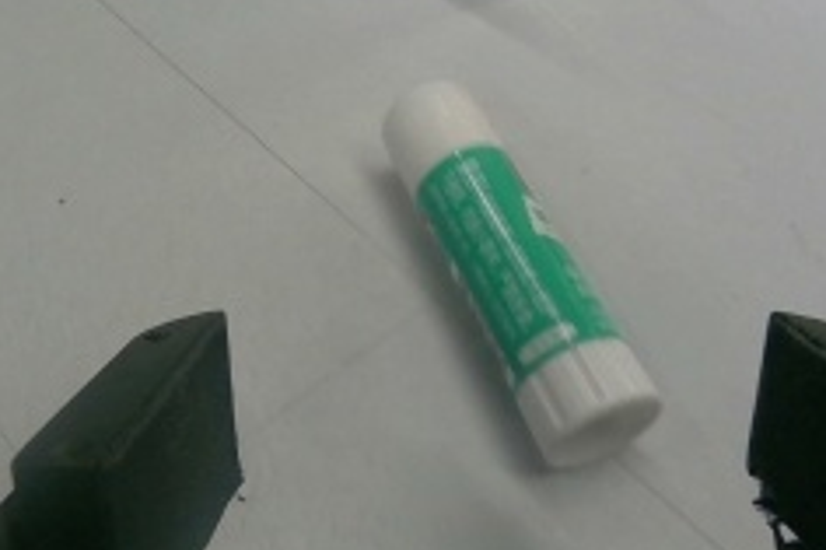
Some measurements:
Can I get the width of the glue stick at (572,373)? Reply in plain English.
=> The breadth of the glue stick at (572,373) is about 2.2 cm.
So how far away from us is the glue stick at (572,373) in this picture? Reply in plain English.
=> The depth of the glue stick at (572,373) is 14.4 cm.
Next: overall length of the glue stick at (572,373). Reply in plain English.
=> Lengthwise, the glue stick at (572,373) comes in at around 9.7 cm.
